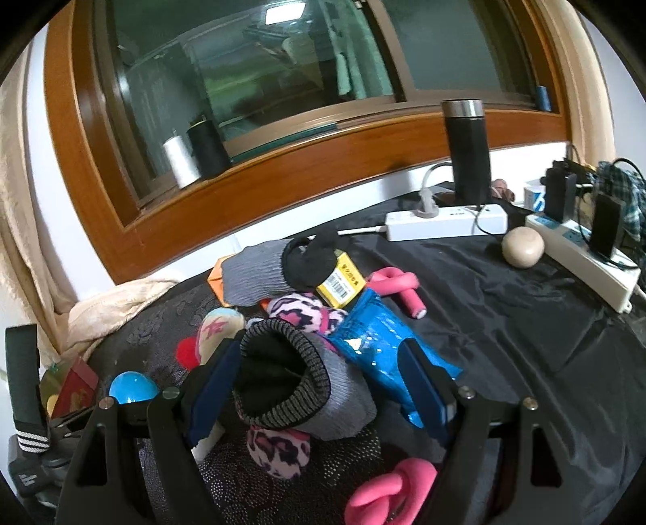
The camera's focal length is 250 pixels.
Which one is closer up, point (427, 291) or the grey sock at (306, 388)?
The grey sock at (306, 388)
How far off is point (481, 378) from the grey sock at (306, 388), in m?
0.137 m
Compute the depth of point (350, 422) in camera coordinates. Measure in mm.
133 mm
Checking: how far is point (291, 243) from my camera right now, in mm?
195 mm
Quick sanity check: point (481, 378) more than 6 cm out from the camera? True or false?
True
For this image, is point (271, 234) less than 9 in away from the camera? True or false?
False
